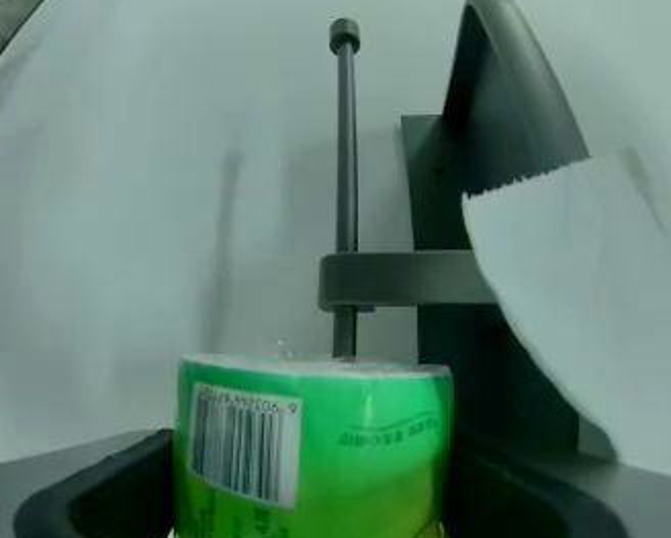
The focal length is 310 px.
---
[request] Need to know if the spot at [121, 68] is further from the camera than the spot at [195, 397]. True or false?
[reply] true
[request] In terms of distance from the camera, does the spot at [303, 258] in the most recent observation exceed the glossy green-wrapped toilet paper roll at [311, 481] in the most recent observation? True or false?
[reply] true
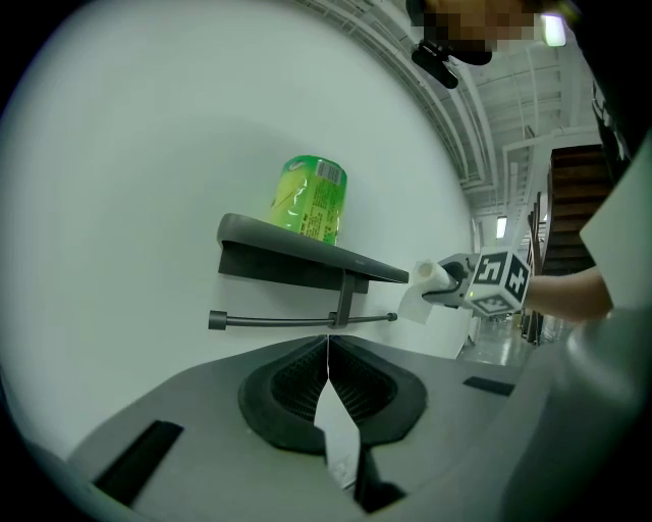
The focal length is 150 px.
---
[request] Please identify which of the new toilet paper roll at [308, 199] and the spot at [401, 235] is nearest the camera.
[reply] the new toilet paper roll at [308, 199]
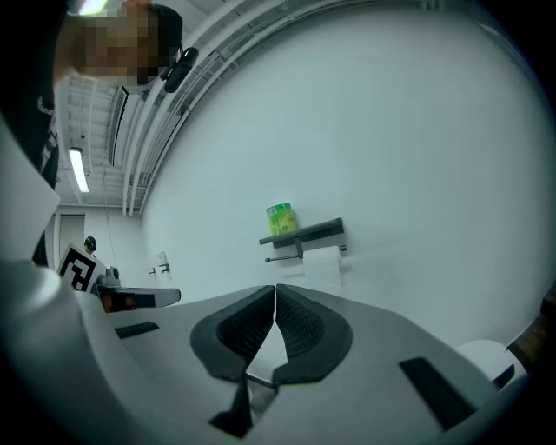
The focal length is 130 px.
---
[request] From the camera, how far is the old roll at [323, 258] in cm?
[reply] about 35.7 cm
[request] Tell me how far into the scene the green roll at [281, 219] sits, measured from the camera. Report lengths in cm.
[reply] about 43.6 cm
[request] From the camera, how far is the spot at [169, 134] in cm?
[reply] about 123.0 cm
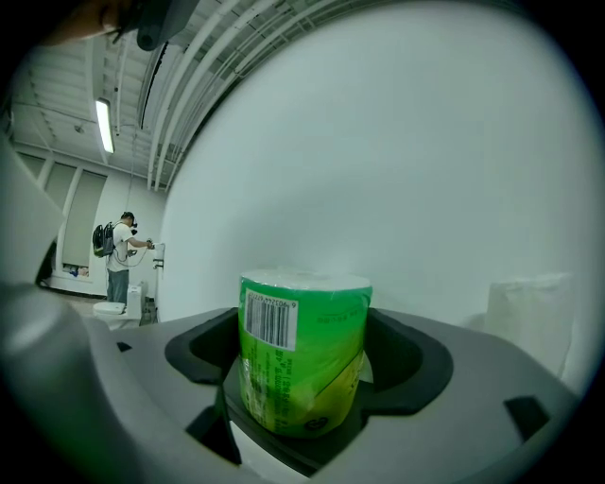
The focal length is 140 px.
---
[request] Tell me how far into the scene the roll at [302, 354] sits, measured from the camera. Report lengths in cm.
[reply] about 5.4 cm
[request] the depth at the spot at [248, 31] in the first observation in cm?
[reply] about 27.8 cm
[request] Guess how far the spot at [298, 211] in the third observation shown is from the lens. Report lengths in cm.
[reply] about 49.4 cm
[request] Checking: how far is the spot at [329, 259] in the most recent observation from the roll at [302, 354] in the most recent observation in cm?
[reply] about 9.5 cm
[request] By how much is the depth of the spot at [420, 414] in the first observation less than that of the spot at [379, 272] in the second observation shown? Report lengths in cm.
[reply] 13.4 cm
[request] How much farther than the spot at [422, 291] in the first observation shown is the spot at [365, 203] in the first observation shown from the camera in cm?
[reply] about 10.4 cm
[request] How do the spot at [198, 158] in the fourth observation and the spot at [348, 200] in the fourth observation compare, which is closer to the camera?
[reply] the spot at [348, 200] in the fourth observation
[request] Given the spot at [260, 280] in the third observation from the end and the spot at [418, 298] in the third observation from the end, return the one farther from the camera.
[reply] the spot at [418, 298] in the third observation from the end
